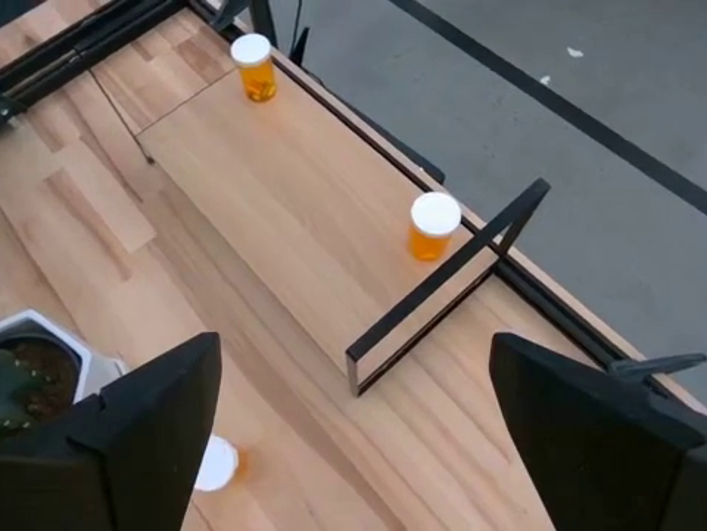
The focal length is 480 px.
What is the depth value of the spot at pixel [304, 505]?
Around 17.6 inches

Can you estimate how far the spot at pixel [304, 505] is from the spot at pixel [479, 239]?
Around 11.6 inches

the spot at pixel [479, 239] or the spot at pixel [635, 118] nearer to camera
The spot at pixel [479, 239]

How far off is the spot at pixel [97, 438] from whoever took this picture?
Around 2.3 inches

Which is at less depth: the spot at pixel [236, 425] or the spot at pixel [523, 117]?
The spot at pixel [236, 425]

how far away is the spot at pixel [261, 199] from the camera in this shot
Around 20.8 inches

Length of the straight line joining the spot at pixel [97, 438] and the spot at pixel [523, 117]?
Around 72.0 inches

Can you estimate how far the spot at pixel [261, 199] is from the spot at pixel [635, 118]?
Around 64.1 inches

